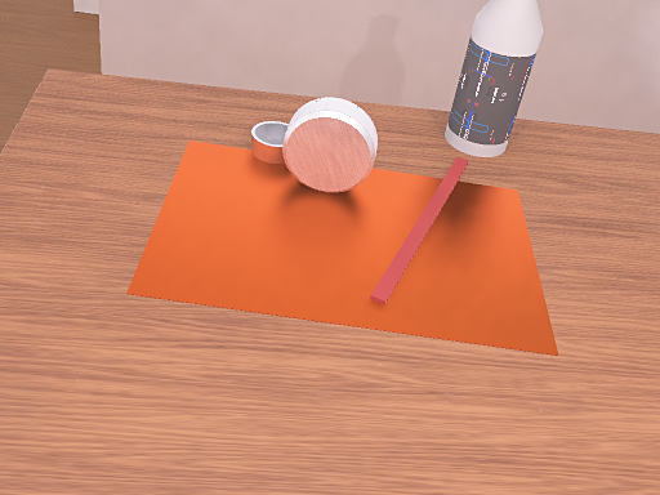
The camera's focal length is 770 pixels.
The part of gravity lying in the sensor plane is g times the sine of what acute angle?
53°
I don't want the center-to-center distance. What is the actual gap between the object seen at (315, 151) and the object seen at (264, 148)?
0.01 m
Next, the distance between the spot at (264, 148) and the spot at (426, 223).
0.17 m
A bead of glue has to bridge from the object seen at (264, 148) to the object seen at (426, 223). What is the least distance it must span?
0.14 m
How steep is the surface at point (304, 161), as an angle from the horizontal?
90°
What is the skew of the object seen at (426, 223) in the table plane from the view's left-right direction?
67°
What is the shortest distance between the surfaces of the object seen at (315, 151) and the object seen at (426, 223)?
0.06 m
